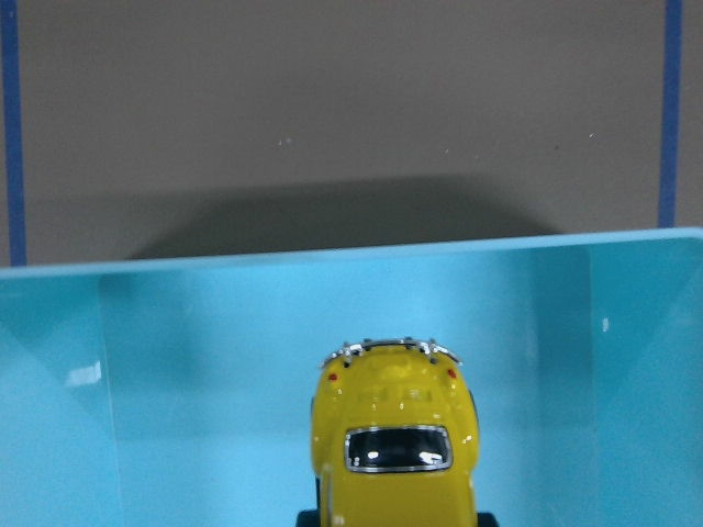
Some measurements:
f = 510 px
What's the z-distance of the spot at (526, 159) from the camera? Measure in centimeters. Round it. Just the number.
30

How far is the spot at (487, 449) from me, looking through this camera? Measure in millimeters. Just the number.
309

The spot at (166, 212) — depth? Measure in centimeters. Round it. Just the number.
30

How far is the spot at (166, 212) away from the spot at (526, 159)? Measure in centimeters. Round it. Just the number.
22

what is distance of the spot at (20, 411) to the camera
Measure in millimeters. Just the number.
240

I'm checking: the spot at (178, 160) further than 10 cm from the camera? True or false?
true

